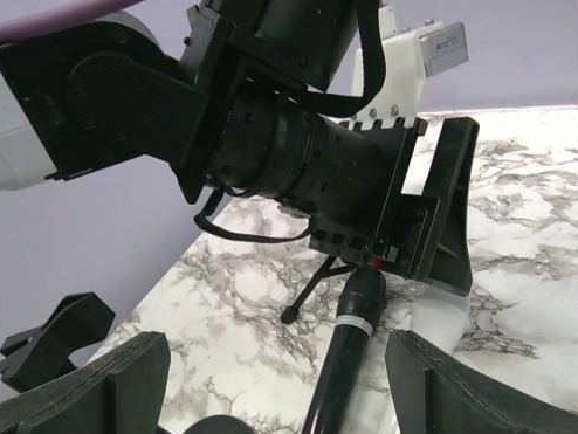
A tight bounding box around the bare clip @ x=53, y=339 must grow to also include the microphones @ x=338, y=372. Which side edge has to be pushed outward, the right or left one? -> right
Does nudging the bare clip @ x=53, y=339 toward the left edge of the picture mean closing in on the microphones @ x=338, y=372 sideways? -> no
